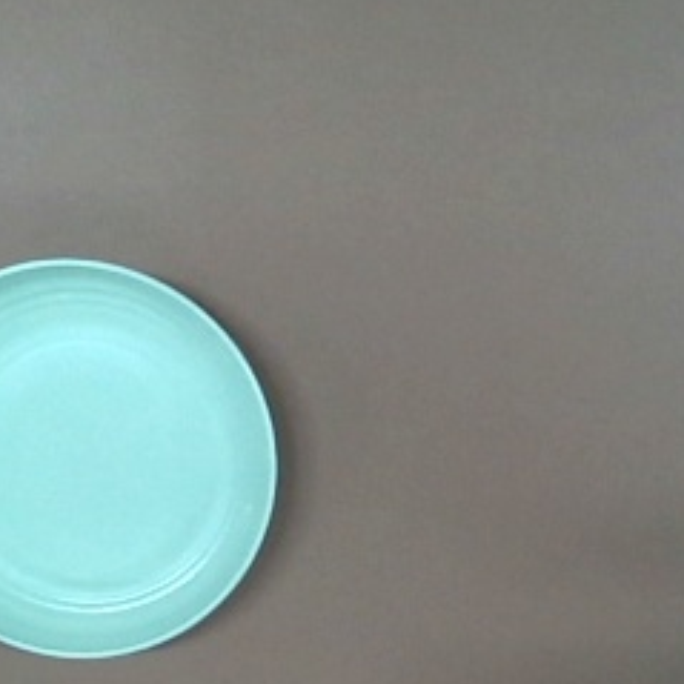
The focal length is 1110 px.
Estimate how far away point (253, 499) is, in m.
0.55
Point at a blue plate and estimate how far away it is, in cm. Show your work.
Position in the image: (70, 447)
Edge pixels: (75, 261), (75, 656)
Size in the image = 656 - 261 = 395 px
Physical size: about 19.8 cm
Depth = focal length * physical size / size in the image = 1110 * 19.8 / 395 = 55.6 cm
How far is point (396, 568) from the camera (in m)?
0.58
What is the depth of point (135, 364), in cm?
55.4
